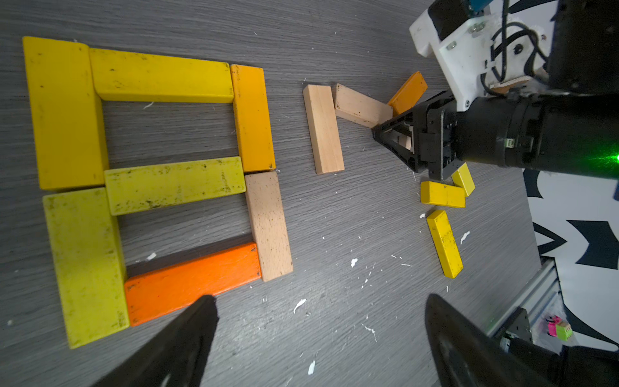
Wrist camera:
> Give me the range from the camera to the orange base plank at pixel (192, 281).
16.3 cm.
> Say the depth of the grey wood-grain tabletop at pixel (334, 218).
24.5 cm.
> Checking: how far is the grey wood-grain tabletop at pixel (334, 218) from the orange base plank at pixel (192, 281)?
14.5 cm.
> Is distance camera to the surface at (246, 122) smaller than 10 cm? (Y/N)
N.
